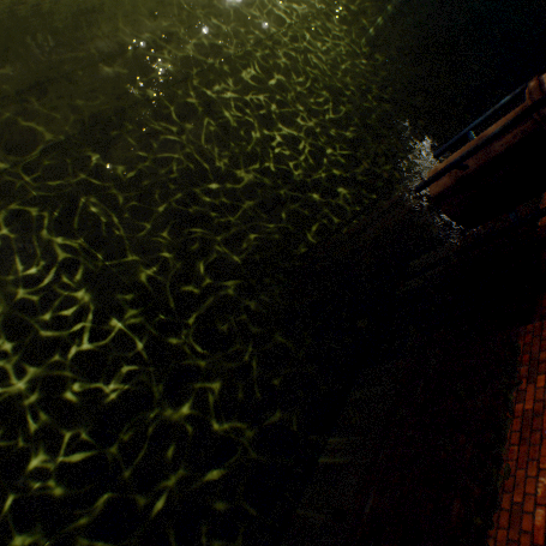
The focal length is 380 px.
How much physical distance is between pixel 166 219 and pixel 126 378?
3.36 m

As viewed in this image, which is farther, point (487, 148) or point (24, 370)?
point (24, 370)

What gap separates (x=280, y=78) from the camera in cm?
1207

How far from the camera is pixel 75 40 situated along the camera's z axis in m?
7.77

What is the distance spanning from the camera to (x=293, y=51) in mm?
12789

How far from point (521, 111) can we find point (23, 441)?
301 inches

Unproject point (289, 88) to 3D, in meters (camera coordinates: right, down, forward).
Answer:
(0.52, -6.07, 12.11)

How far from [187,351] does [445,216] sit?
4.77 meters

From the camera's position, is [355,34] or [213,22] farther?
[355,34]

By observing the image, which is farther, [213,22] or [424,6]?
[424,6]

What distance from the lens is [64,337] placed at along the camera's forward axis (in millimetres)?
6275

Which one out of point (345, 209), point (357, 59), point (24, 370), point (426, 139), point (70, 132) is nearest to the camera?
point (24, 370)

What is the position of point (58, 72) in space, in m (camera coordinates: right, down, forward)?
(-4.65, -4.33, 7.42)

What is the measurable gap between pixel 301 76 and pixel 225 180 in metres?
5.82

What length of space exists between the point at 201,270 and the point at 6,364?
3763mm

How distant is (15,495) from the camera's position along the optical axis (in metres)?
5.26

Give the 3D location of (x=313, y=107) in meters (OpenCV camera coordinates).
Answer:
(1.30, -5.46, 12.29)

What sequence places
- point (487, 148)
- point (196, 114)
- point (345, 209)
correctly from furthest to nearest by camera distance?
point (345, 209) → point (196, 114) → point (487, 148)

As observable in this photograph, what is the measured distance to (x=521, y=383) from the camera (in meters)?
4.65

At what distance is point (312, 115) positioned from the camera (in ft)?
39.7

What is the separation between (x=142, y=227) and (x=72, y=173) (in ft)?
5.84

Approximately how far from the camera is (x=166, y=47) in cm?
953

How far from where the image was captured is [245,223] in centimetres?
906
